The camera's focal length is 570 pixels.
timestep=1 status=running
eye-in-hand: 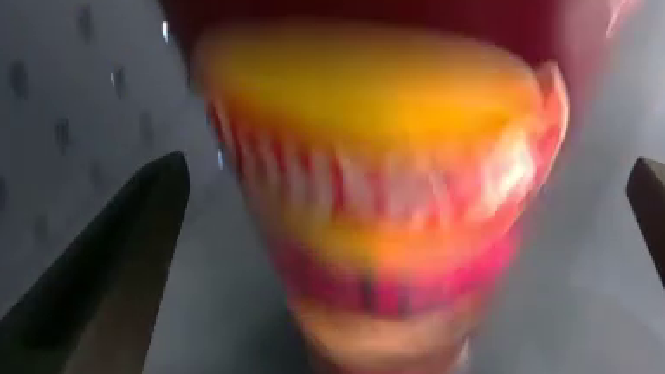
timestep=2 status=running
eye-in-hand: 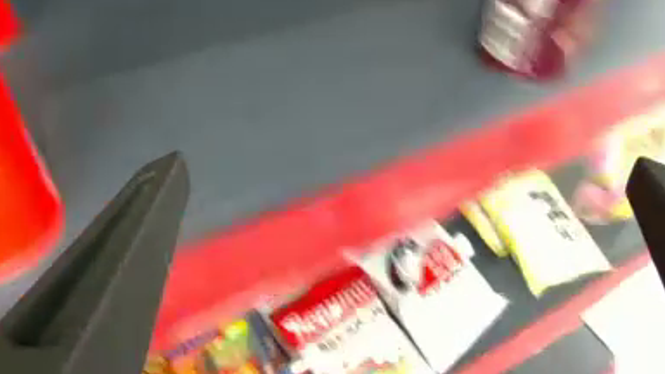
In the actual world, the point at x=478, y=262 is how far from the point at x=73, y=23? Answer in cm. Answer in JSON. {"answer_cm": 56.4}
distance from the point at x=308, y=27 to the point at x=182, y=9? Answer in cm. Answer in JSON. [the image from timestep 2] {"answer_cm": 9.1}
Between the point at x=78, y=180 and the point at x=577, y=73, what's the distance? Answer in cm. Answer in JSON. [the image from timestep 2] {"answer_cm": 29.5}
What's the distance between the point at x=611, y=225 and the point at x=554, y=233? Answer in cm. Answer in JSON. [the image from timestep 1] {"answer_cm": 2.5}
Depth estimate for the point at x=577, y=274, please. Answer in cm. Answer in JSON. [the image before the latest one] {"answer_cm": 22.5}
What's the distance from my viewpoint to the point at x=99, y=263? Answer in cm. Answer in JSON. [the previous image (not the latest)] {"answer_cm": 9.3}
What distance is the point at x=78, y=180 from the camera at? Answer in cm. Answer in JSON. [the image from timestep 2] {"answer_cm": 28.5}
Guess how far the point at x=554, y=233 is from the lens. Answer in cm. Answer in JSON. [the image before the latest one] {"answer_cm": 23.7}
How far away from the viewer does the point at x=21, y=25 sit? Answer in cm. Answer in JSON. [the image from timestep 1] {"answer_cm": 18.2}
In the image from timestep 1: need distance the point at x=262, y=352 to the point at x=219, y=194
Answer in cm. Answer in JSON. {"answer_cm": 8.0}
